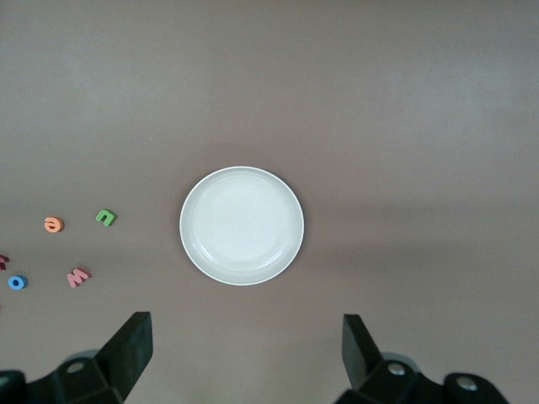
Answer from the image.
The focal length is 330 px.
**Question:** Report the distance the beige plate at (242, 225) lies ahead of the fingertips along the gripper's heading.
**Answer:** 378mm.

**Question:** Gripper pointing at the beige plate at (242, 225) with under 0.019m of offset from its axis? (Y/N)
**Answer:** N.

